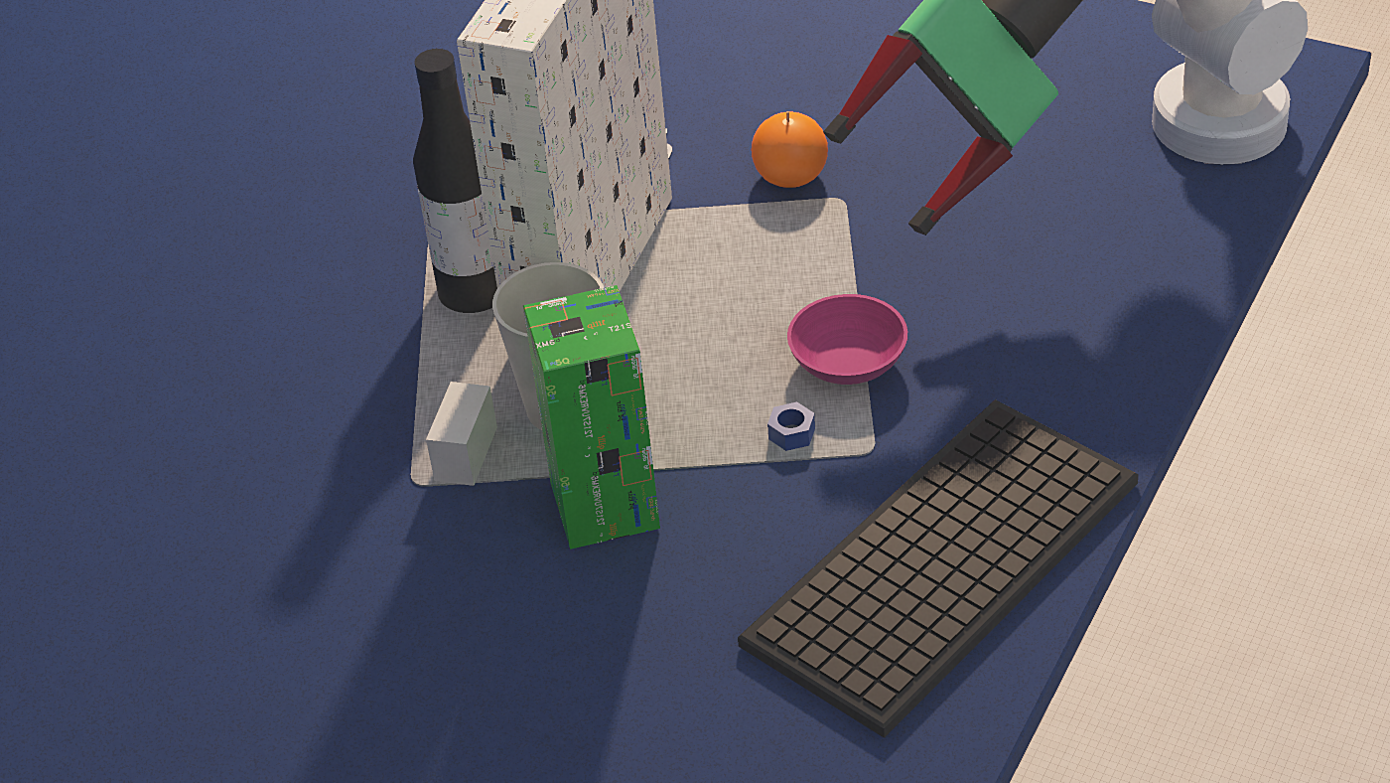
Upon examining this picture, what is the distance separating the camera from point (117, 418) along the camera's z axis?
6.321ft

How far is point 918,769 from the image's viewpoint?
162.6 centimetres

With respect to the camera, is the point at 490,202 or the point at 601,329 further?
the point at 490,202

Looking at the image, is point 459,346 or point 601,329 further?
point 459,346

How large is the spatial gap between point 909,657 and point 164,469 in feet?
1.991

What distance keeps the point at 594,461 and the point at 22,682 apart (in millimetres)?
436

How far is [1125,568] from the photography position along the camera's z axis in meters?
2.881

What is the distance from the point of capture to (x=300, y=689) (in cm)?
171.3

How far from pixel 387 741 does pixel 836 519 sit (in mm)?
368

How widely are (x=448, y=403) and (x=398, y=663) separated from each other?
221mm

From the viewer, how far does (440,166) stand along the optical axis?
1887 millimetres

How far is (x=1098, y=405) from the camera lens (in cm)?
186.2

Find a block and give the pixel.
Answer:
(462,433)

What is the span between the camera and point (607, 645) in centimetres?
172.3

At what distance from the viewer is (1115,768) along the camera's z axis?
2673 millimetres

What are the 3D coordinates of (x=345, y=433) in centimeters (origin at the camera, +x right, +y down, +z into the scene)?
(-27.2, 3.3, 189.7)

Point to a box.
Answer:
[593,415]

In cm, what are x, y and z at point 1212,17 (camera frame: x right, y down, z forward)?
(41.8, -30.2, 196.9)
